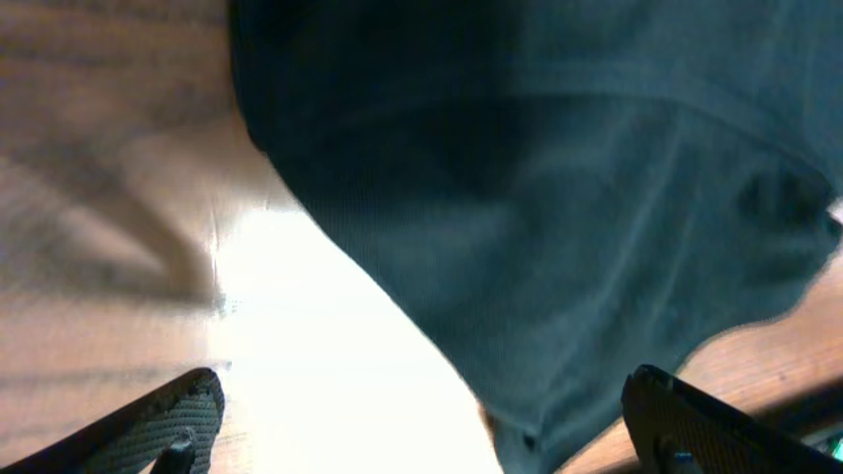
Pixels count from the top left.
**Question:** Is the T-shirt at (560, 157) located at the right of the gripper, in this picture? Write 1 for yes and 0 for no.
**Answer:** 1

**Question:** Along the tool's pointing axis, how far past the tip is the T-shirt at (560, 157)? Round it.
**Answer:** Around 6 centimeters to go.

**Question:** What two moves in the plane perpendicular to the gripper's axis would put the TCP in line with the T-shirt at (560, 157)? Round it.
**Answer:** You'd move 4 centimeters to the right and 4 centimeters up.

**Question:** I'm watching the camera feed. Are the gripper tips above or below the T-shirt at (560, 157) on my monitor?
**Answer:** In the image, the gripper tips are below the T-shirt at (560, 157).

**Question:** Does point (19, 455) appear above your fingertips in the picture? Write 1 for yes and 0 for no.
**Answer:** 0.

